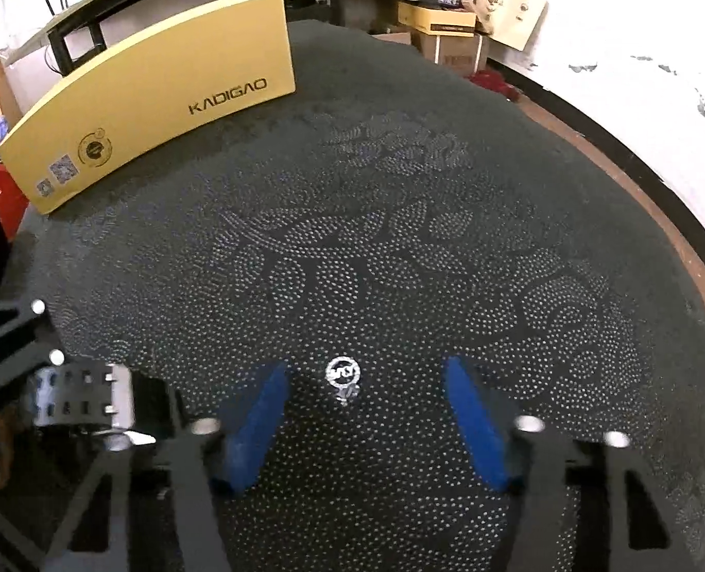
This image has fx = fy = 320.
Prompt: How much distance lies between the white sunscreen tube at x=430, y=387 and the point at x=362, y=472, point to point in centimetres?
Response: I can't spot any white sunscreen tube.

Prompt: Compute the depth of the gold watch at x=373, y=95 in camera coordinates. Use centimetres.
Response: No gold watch in view, so I can't say.

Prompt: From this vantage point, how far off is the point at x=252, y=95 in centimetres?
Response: It's 23.5 centimetres away.

